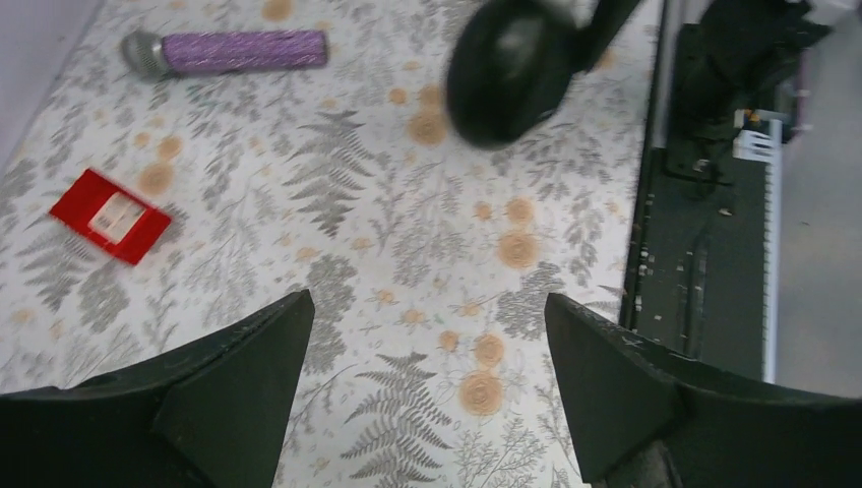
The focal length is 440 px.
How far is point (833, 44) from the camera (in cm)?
50.1
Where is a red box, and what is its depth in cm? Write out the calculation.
Location: (100, 210)
Opposite edges: (69, 190), (154, 244)
Apparent size = sqrt((154 - 69)^2 + (244 - 190)^2) = 101 px
Physical size: about 10.7 cm
Depth = focal length * physical size / apparent size = 440 * 10.7 / 101 = 46.6 cm
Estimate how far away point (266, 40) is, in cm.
49.9
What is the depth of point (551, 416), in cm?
40.2
